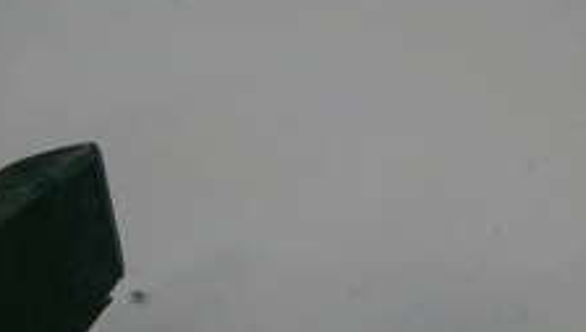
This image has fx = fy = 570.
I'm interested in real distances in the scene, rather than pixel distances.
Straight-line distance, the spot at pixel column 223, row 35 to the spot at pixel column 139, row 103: 5.4 centimetres.
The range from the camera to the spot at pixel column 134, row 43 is 24.6 centimetres.
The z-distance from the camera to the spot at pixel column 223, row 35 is 25.0 centimetres.
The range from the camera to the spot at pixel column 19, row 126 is 20.8 centimetres.
